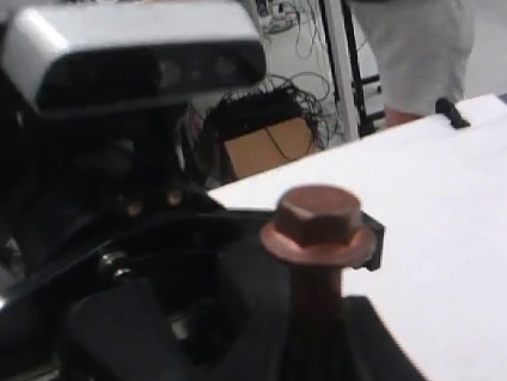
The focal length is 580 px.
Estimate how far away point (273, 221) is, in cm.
10.5
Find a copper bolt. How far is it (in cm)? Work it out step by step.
Location: (317, 233)
Endpoints: (296, 188), (341, 293)
Apparent size = sqrt((341 - 296)**2 + (293 - 188)**2) = 114 px
Physical size ~ 2.0 cm
Distance = focal length * physical size / apparent size = 580 * 2.0 / 114 = 10.2 cm
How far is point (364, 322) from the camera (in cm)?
10.4
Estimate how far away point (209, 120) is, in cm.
207.5
